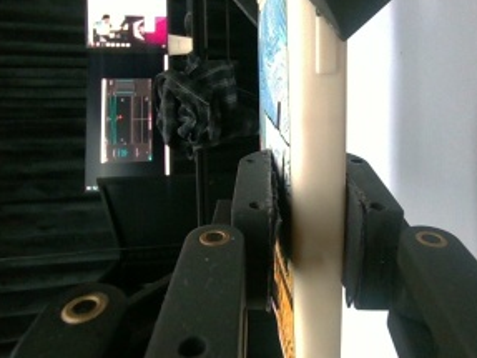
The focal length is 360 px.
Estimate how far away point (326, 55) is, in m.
0.076
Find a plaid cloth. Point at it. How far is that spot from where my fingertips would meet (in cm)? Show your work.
Where the fingertips would meet: at (300, 182), depth ≈ 11.4 cm
Plaid cloth: at (203, 117), depth ≈ 97.2 cm
Ahead = object depth - fingertip depth = 97.2 - 11.4 = 85.8 cm
Right of the fingertips ≈ -18.7 cm
Down from the fingertips ≈ -11.8 cm
Straight-line distance = √(ahead² + right² + down²) = √(85.8² + (-18.7)² + (-11.8)²) = 88.6 cm
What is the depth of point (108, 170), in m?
1.387
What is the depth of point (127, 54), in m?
1.440
